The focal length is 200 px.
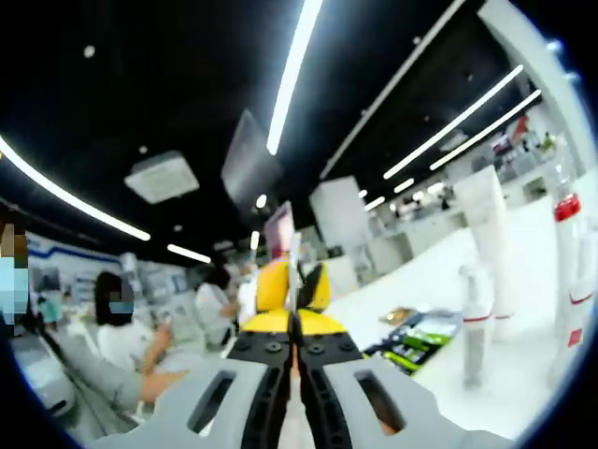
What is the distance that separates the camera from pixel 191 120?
2013 millimetres

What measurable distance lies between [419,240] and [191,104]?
139.08 inches

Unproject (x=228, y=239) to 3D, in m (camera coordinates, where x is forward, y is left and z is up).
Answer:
(5.009, 1.790, -0.410)

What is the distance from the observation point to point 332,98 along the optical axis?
2454mm

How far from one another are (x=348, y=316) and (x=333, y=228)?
4.198 m

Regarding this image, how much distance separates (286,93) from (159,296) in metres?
4.836

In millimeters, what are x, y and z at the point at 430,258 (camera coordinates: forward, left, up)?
(605, -492, -126)

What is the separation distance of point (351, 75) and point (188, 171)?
8.675ft

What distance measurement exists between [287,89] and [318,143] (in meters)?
1.813

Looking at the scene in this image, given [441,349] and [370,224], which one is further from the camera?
[370,224]

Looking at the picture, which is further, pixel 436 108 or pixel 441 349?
pixel 436 108

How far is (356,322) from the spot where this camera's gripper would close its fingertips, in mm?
323

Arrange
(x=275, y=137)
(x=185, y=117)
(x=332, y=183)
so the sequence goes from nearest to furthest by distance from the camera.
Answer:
(x=185, y=117), (x=275, y=137), (x=332, y=183)

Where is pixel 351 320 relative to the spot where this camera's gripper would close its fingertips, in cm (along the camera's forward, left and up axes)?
(27.7, -11.5, -16.4)

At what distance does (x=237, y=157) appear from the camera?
100.4cm

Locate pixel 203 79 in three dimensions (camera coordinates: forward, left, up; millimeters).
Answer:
(1545, 1008, 1568)

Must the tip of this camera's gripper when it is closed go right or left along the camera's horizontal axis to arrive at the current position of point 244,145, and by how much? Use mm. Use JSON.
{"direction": "left", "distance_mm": 269}

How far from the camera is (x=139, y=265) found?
149.11 inches

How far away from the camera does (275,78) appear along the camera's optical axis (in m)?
1.849

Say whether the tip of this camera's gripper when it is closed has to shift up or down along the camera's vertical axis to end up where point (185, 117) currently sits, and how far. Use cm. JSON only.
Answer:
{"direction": "up", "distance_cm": 138.2}

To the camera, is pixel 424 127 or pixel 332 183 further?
pixel 332 183

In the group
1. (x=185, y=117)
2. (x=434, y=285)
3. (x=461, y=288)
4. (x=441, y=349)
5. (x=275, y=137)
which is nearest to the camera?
(x=441, y=349)

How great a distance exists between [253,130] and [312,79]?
6.384ft

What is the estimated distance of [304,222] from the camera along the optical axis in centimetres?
526.7

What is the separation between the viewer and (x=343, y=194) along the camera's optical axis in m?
4.692

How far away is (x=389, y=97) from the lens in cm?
248.2

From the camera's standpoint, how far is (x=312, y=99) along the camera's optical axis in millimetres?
2409
